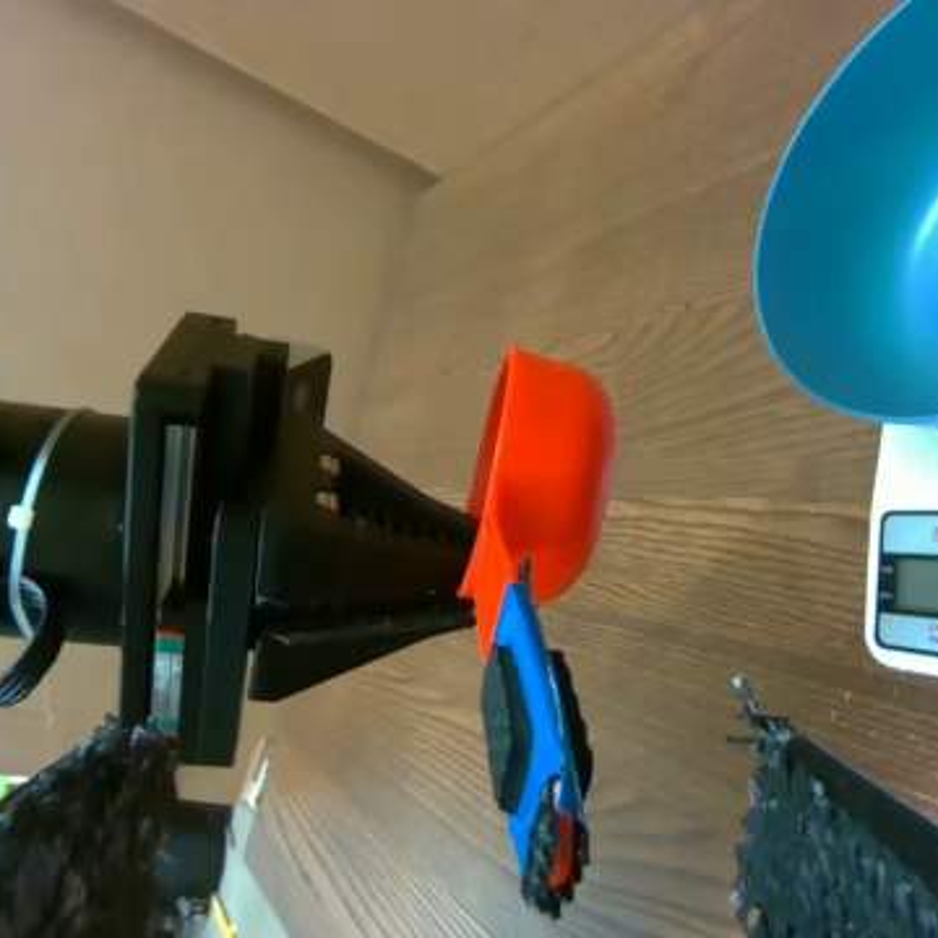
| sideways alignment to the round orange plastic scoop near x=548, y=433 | 1.8 centimetres right |
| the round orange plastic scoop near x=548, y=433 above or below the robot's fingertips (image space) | above |
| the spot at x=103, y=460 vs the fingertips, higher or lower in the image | higher |
